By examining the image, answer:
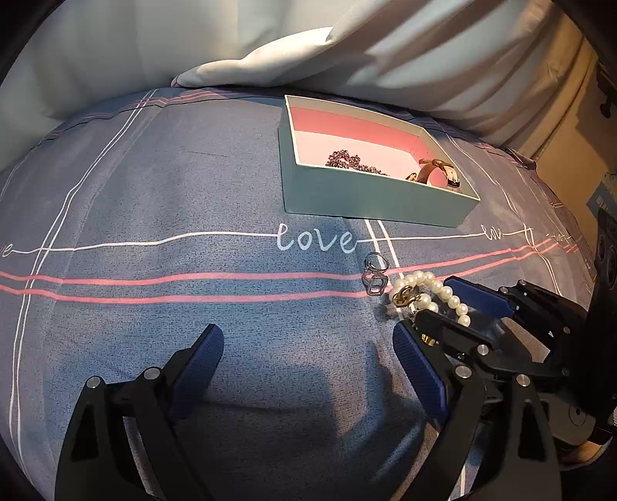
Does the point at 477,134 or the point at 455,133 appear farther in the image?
the point at 477,134

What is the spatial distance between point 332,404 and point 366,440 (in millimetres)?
30

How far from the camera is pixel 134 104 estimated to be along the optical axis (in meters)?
0.264

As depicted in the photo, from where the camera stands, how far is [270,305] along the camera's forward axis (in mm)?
138

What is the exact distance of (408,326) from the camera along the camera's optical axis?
10.4 cm

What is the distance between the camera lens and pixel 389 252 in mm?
190

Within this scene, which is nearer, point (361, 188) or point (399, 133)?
point (361, 188)

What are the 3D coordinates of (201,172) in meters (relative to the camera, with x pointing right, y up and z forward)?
(-0.098, 0.080, 0.192)

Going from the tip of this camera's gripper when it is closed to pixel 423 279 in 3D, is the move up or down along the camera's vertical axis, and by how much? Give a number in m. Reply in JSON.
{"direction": "up", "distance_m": 0.021}

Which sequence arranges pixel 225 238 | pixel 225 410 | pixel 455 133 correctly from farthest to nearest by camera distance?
pixel 455 133
pixel 225 238
pixel 225 410

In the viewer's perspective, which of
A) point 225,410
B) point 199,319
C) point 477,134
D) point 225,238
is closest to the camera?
point 225,410

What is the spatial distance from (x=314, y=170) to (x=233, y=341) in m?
0.121

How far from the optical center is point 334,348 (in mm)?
131

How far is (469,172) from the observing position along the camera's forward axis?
315mm

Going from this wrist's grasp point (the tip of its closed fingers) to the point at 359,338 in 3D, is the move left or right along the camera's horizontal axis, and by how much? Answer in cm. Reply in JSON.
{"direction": "right", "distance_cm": 3.2}

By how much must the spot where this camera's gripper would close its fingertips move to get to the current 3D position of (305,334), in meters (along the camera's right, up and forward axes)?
(-0.001, -0.008, 0.002)

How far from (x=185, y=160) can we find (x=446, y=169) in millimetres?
260

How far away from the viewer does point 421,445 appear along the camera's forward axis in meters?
0.096

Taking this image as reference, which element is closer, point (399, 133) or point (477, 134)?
point (399, 133)

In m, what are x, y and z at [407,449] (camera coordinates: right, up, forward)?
(0.057, -0.110, 0.095)

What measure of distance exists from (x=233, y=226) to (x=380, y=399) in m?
0.150

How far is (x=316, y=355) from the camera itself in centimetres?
12.6

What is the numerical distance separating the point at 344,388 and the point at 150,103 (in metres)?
0.469

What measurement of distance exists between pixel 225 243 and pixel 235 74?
299 mm

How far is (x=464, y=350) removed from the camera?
0.095 meters

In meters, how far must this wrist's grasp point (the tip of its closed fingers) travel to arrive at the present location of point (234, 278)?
0.052

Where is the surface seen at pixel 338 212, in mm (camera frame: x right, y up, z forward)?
(26, 39, 196)
